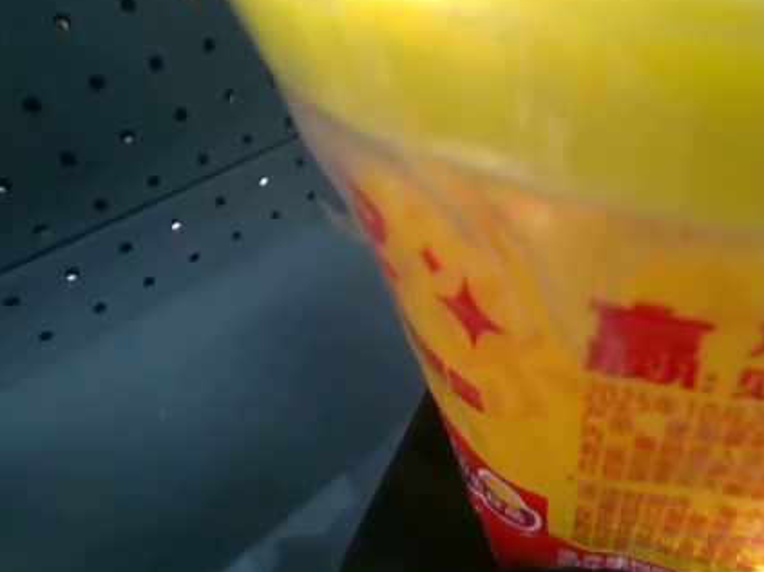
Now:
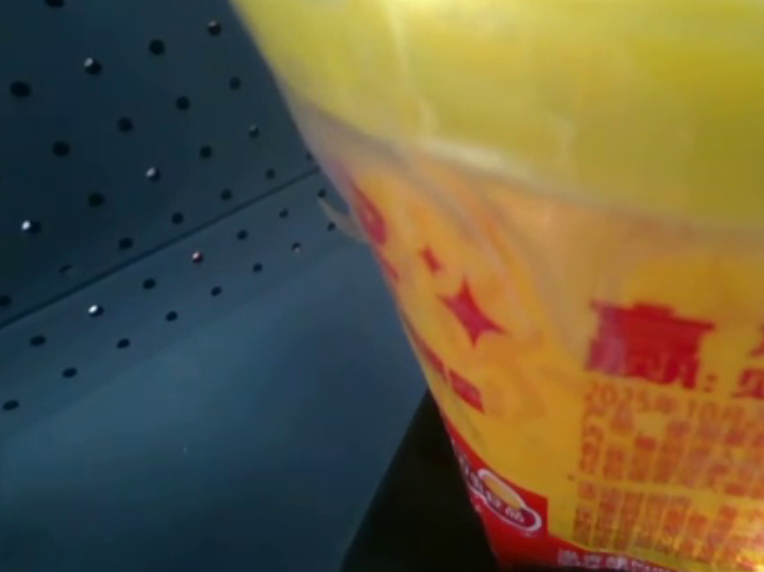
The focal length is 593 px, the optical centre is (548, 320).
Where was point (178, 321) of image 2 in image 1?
[155, 287]
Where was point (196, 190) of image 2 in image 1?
[172, 154]
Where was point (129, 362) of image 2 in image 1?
[106, 327]
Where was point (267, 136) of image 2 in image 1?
[243, 101]
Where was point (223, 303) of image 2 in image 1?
[202, 269]
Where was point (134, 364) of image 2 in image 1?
[112, 329]
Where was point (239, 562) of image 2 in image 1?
[213, 517]
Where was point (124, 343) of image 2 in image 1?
[100, 307]
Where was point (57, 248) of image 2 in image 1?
[29, 208]
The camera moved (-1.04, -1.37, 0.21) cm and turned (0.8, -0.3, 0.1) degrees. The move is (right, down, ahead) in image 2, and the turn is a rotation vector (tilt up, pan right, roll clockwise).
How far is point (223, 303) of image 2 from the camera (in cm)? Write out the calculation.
In image 1: (202, 269)
Lens distortion: small
With the camera's turn undone = (202, 269) rotated by (-0.8, 0.3, -0.1) degrees = (206, 278)
Parallax in y = 278 - 303 = -25 px
Pixels from centre = 278 - 320 = -42 px
Depth = (focal length × move down - pixels from centre × move ahead) / parallax = (593 × (-1.37) - (-42) × 0.21) / (-25) = (-812.41 - (-8.82)) / (-25) = -803.59 / (-25) = 32.1 cm
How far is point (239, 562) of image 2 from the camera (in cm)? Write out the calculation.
In image 1: (213, 517)
Lens distortion: small
With the camera's turn undone = (213, 517) rotated by (-0.8, 0.3, -0.1) degrees = (216, 526)
Parallax in y = 526 - 562 = -36 px
Pixels from centre = 526 - 320 = 206 px
Depth = (focal length × move down - pixels from centre × move ahead) / parallax = (593 × (-1.37) - 206 × 0.21) / (-36) = (-812.41 - 43.26) / (-36) = -855.67 / (-36) = 23.8 cm
